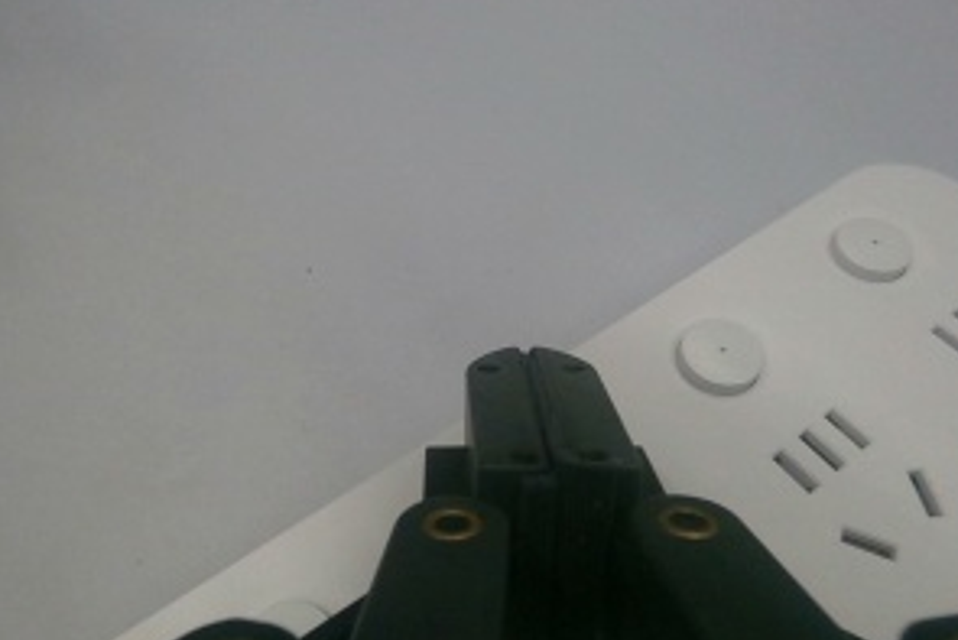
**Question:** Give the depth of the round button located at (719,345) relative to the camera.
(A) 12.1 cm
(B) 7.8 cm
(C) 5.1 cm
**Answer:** A

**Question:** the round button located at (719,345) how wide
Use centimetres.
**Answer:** 1.4 cm.

